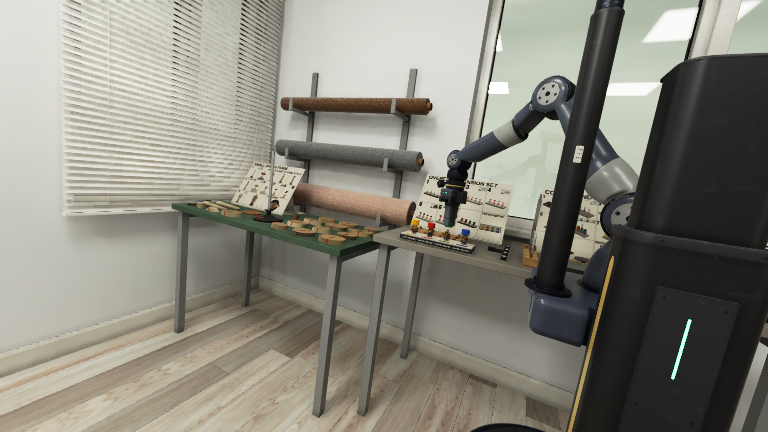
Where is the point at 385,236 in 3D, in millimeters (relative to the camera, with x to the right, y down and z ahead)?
(6, 78, 1095)

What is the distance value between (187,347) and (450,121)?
1823mm

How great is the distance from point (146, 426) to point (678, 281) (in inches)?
61.90

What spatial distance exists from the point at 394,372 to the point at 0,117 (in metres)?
1.935

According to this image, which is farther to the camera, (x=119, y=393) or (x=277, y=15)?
(x=277, y=15)

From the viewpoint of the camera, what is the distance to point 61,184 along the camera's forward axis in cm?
122.4

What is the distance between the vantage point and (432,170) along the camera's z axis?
1.621m

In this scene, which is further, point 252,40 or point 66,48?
point 252,40

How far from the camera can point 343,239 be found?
3.724 feet

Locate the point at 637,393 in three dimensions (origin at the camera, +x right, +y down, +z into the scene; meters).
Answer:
(0.374, 0.262, 0.424)

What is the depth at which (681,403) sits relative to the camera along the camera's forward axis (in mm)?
403

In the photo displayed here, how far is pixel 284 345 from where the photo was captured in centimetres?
161.1

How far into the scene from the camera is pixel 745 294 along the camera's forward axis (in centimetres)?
37.0

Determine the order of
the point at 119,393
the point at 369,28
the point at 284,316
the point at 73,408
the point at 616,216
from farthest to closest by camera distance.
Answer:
1. the point at 284,316
2. the point at 369,28
3. the point at 119,393
4. the point at 73,408
5. the point at 616,216

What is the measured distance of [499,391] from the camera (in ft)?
4.841

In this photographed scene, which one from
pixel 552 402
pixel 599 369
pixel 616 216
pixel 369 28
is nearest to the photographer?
pixel 599 369

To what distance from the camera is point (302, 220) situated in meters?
1.509

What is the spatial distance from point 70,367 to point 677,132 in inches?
83.72

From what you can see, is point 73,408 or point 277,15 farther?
point 277,15

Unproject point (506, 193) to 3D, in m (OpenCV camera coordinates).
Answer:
(0.563, -0.103, 1.321)

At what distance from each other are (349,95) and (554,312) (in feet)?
5.517

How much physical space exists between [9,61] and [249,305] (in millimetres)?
1578

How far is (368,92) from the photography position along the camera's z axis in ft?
5.792
